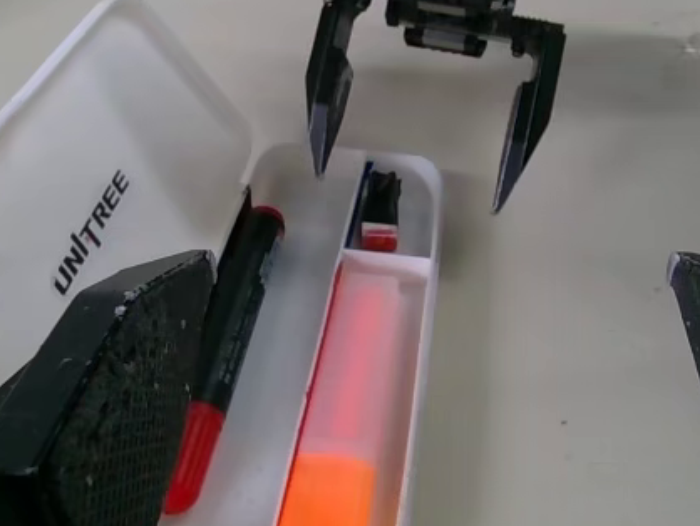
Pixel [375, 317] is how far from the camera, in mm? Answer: The depth is 250 millimetres.
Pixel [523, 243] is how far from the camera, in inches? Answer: Depth: 11.3 inches.
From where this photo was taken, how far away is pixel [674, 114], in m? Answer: Pixel [674, 114] sits about 0.351 metres away.
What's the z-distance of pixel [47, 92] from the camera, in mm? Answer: 220 millimetres from the camera.
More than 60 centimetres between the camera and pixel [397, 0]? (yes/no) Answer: no
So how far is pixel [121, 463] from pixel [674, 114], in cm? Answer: 35.9 centimetres
